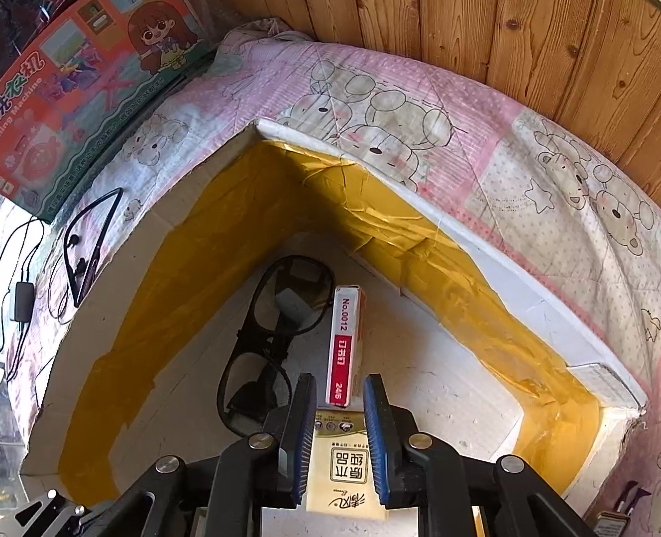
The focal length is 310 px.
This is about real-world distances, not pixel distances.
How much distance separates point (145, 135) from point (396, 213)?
0.442 m

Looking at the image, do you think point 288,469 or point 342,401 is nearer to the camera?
point 288,469

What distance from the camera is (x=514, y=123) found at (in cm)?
25.3

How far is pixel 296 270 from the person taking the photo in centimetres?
22.7

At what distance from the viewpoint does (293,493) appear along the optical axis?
6.0cm

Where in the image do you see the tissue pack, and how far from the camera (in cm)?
(343, 469), 15.4 cm

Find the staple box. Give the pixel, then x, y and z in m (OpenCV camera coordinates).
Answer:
[344, 345], at (0.008, 0.042, 0.166)

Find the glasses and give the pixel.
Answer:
(251, 394)

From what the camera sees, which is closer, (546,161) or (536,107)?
(546,161)

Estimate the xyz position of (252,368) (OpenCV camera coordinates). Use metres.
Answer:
(-0.056, 0.070, 0.205)

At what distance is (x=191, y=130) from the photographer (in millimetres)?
349

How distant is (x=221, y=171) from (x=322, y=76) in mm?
257

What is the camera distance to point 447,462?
0.063 metres

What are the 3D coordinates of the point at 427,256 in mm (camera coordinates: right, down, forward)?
(43, -6, 134)

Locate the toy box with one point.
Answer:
(69, 75)

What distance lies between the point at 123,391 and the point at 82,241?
0.284 metres

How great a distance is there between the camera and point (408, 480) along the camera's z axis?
63 millimetres

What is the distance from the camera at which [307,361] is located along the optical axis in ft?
0.671

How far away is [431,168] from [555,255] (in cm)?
13.1

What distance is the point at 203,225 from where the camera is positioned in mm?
165

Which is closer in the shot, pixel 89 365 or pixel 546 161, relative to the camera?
pixel 89 365
